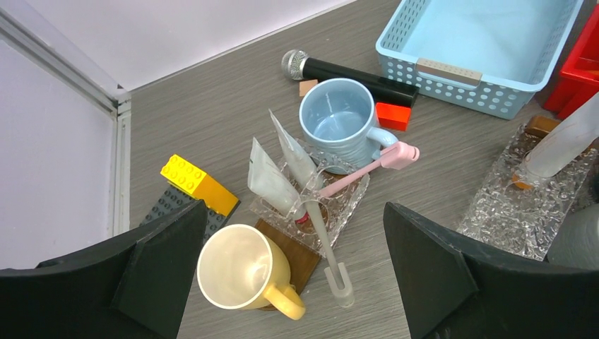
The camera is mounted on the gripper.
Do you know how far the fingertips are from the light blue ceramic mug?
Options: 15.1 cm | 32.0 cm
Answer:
32.0 cm
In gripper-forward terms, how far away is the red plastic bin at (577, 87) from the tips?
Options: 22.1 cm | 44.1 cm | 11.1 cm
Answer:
22.1 cm
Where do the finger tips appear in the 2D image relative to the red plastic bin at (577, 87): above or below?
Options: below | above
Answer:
below
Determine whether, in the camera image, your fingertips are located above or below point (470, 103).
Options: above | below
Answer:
below
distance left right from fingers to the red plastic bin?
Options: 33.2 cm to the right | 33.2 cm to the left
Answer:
33.2 cm to the right
